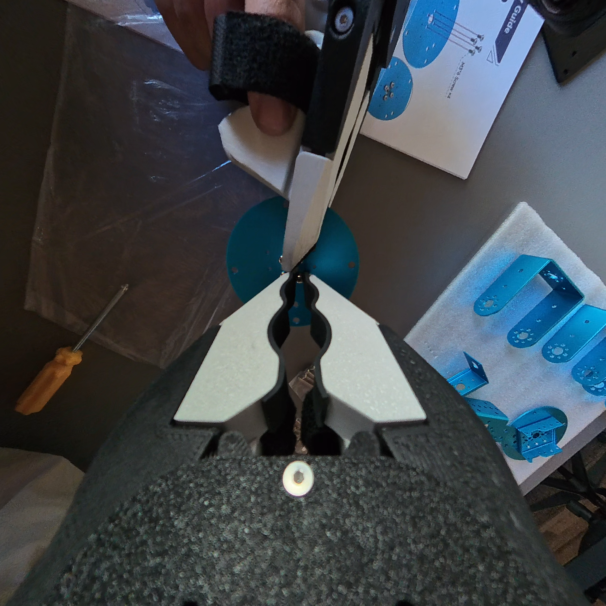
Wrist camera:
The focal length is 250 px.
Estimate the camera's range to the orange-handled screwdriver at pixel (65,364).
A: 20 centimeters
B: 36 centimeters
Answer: A
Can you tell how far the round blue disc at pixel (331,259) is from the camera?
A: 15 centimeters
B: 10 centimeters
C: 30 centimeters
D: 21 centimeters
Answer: A
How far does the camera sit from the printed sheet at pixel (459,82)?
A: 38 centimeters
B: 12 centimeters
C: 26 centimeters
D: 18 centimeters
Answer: D
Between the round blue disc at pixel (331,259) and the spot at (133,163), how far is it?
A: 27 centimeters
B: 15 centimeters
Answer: B
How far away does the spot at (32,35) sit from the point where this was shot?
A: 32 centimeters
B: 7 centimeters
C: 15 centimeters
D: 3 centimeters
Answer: C
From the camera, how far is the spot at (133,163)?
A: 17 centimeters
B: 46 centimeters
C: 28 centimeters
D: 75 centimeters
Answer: A
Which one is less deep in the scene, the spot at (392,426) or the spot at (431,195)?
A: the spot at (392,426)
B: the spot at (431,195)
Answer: A
